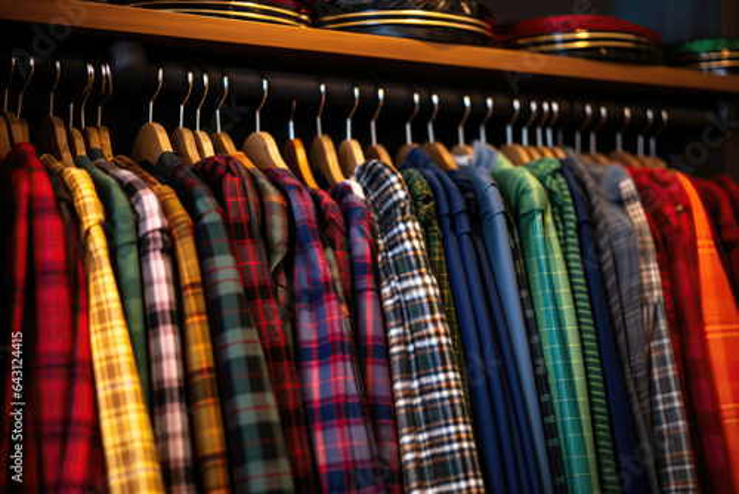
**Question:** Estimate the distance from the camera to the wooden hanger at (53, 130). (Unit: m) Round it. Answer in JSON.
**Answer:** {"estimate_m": 1.9}

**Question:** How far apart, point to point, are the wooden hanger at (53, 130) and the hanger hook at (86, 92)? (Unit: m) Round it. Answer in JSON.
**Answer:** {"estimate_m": 0.1}

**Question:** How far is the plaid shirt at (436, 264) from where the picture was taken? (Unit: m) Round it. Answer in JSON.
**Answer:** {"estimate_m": 1.9}

